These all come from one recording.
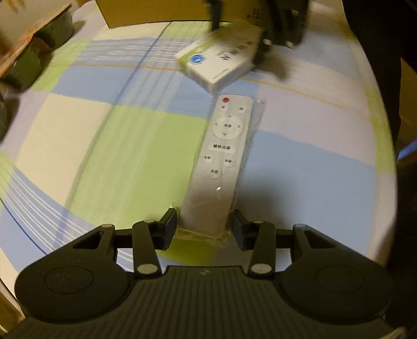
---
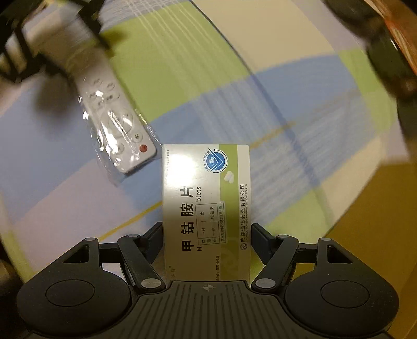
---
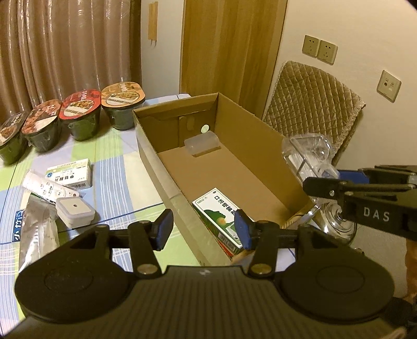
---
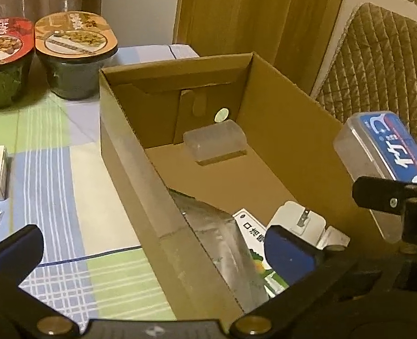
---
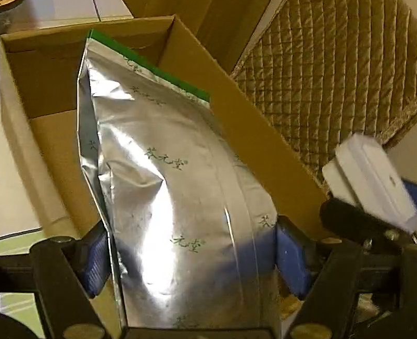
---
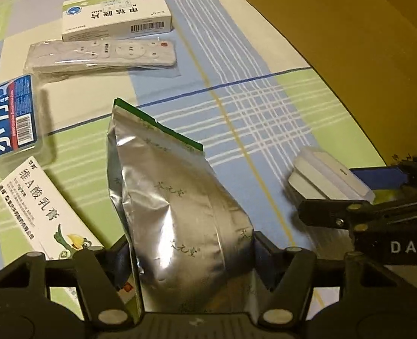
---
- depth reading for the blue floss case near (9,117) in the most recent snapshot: 18.4 centimetres.
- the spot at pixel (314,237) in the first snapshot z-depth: 8.0 centimetres.
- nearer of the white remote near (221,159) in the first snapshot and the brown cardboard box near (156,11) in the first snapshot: The white remote.
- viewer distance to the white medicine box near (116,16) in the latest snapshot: 25.9 centimetres.
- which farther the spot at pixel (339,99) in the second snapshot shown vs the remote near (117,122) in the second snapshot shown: The spot at pixel (339,99) in the second snapshot shown.
